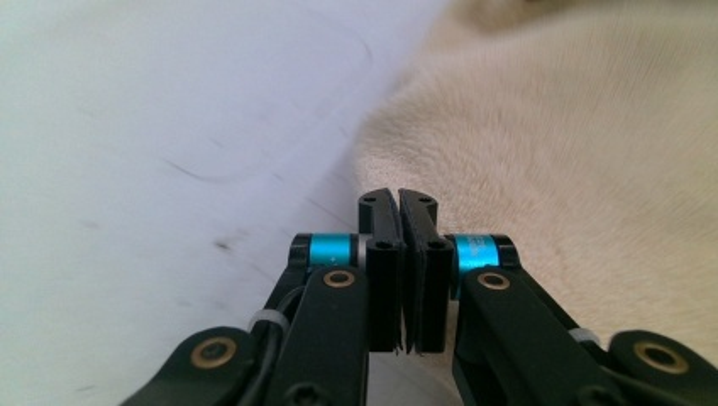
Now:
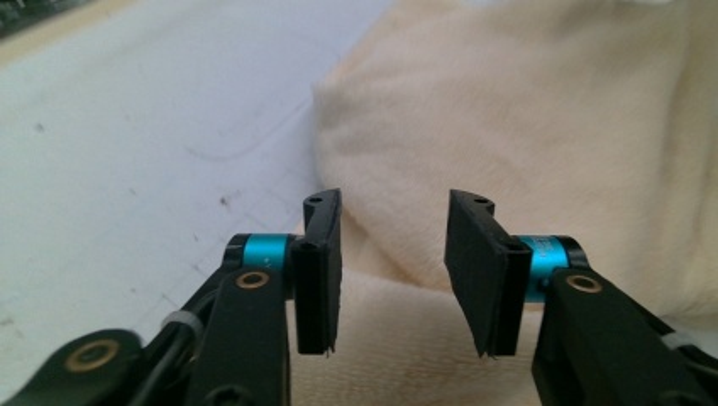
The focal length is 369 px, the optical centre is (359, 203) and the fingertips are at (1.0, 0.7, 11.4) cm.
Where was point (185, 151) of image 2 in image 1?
[166, 165]
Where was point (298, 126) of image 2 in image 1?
[320, 139]
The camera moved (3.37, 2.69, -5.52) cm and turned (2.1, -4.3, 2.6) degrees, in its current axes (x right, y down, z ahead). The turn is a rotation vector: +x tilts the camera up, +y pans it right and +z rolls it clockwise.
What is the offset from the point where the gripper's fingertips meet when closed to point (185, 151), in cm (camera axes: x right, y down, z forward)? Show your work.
In image 1: (166, 165)
Lens distortion: small
Without the rotation = (166, 165) rotated by (-2.1, 4.3, -2.6) degrees = (199, 188)
Parallax in y = 188 - 151 = 37 px
Pixels from centre = 188 - 203 = -15 px
Depth = (focal length * move down - pixels from centre * move ahead) / parallax = (369 * 2.69 - (-15) * (-5.52)) / 37 = (992.61 - 82.8) / 37 = 909.81 / 37 = 24.6 cm
Right of the camera = (x - centre x) * depth / focal length = (185 - 359) * 24.6 / 369 = -11.6 cm
Down from the camera = (y - centre y) * depth / focal length = (151 - 203) * 24.6 / 369 = -3.5 cm
From the fingertips = (right, down, depth) - fingertips = (-11.6, -3.5, 24.6) - (1.0, 0.7, 11.4) = (-12.6, -4.2, 13.2) cm
Between the fingers? no
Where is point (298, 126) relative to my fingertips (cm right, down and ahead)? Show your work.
In image 1: (320, 139)
Lens distortion: small
Without the rotation = (320, 139) rotated by (-2.1, 4.3, -2.6) degrees = (345, 154)
Parallax in x = 345 - 298 = 47 px
Pixels from centre = 345 - 359 = -14 px
Depth = (focal length * move right - pixels from centre * move ahead) / parallax = (369 * 3.37 - (-14) * (-5.52)) / 47 = (1243.53 - 77.28) / 47 = 1166.25 / 47 = 24.8 cm
Right of the camera = (x - centre x) * depth / focal length = (298 - 359) * 24.8 / 369 = -4.1 cm
Down from the camera = (y - centre y) * depth / focal length = (126 - 203) * 24.8 / 369 = -5.2 cm
From the fingertips = (right, down, depth) - fingertips = (-4.1, -5.2, 24.8) - (1.0, 0.7, 11.4) = (-5.1, -5.9, 13.4) cm
Between the fingers? no
